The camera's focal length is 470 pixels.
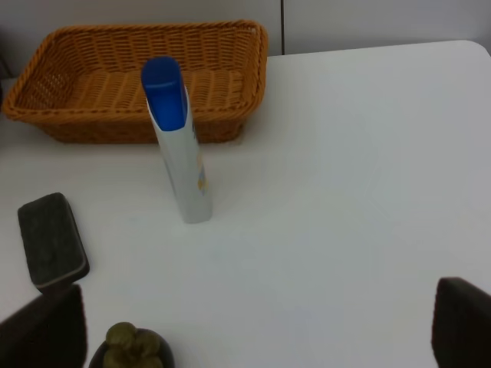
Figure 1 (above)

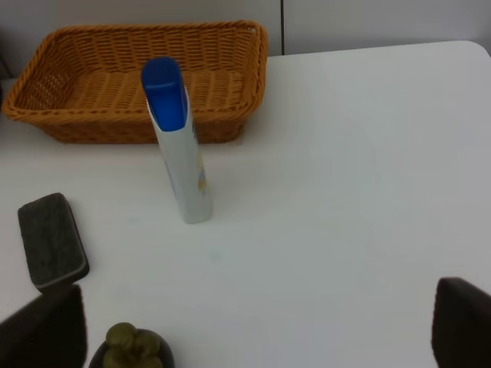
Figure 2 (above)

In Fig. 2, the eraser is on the left.
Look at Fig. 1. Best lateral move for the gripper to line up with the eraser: left.
